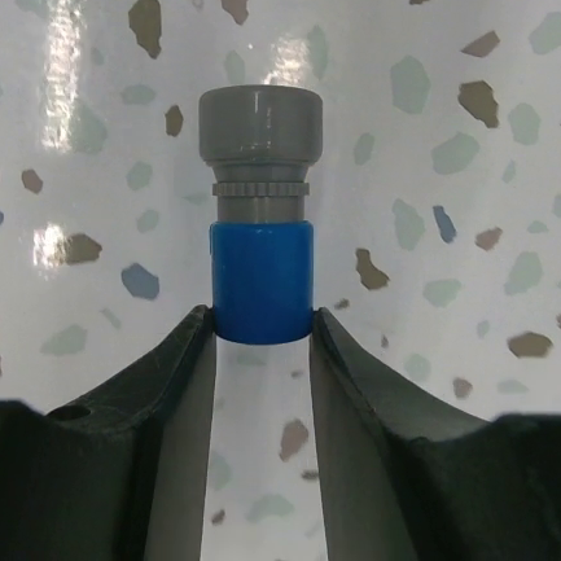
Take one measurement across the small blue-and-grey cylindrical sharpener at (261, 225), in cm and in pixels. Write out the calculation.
Physical size ≈ 6.1 cm
Endpoints: (261, 86), (261, 343)
Apparent size = 343 − 86 = 257 px
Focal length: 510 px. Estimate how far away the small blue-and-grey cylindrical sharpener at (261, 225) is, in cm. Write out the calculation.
Distance from the camera = focal length × physical size / apparent size = 510 × 6.1 / 257 = 12.1 cm
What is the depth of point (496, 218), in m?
0.20
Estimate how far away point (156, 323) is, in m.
0.20
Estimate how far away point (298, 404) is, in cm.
21.5
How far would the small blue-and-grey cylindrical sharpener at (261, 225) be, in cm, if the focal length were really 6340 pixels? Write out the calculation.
Distance from the camera = focal length × physical size / apparent size = 6340 × 6.1 / 257 = 150.5 cm
